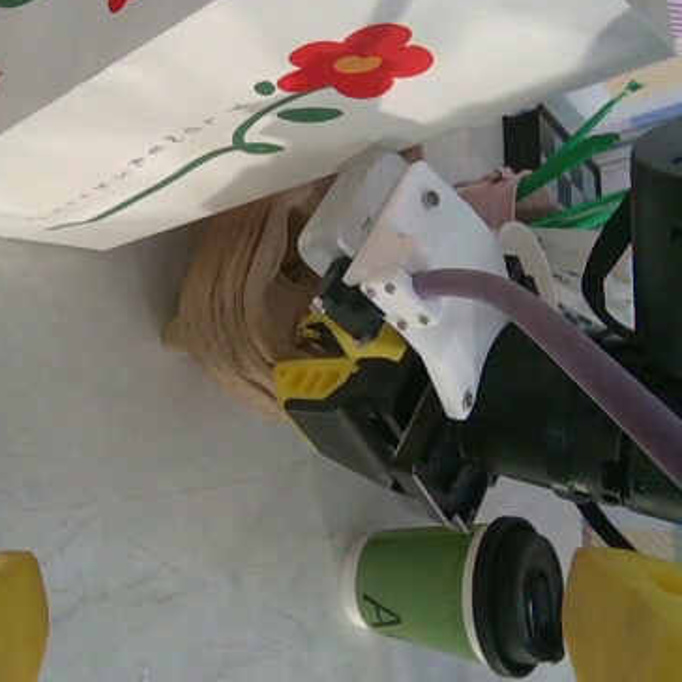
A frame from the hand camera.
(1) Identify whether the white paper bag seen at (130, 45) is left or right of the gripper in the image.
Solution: left
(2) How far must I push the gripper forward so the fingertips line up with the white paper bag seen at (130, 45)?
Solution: about 4.7 inches
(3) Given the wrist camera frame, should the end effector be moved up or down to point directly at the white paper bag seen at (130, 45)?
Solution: up
